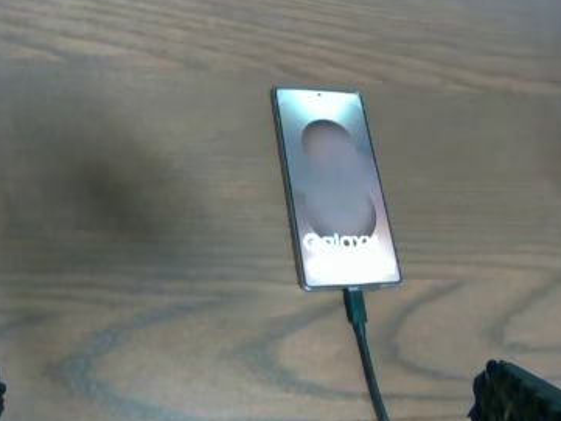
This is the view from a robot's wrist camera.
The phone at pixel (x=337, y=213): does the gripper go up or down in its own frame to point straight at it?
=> down
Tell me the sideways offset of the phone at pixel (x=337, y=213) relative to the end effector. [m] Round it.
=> right: 0.07 m
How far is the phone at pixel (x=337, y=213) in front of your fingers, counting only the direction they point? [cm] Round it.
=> 26 cm
